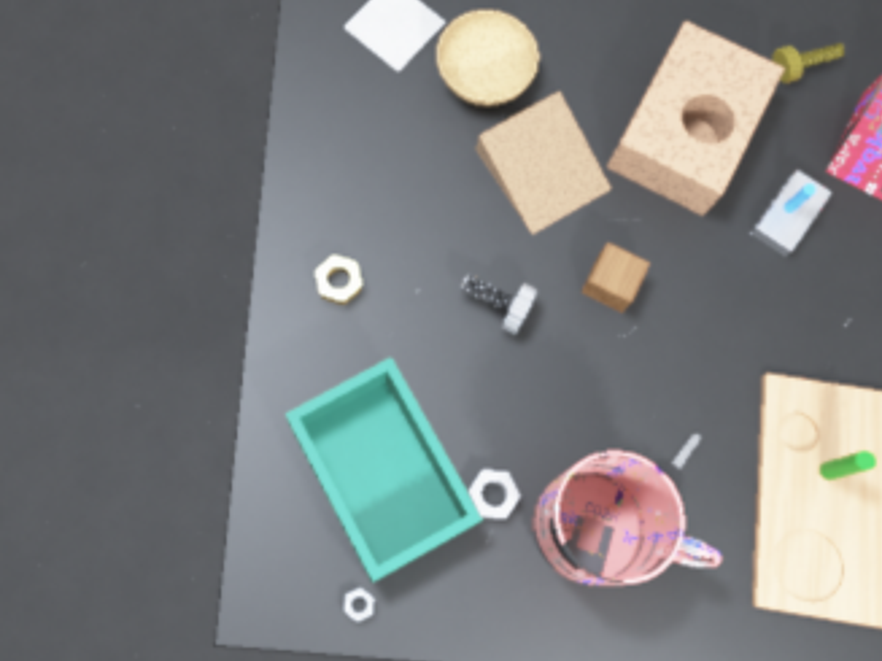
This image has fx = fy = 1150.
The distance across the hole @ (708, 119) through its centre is 0.043 metres.
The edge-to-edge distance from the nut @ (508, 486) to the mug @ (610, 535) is 0.015 metres.
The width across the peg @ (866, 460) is 0.014 metres.
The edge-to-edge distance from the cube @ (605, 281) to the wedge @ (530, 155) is 0.042 metres.
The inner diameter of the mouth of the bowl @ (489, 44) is 0.080 metres.
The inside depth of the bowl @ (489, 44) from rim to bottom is 0.031 metres.
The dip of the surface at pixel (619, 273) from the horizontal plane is 1°.
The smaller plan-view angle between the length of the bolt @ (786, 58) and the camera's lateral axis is 17°.
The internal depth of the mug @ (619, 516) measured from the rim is 0.106 metres.
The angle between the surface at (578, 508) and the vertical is 90°.
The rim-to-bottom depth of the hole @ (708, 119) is 0.046 metres.
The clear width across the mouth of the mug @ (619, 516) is 0.080 metres.
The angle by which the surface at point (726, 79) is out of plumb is 90°.
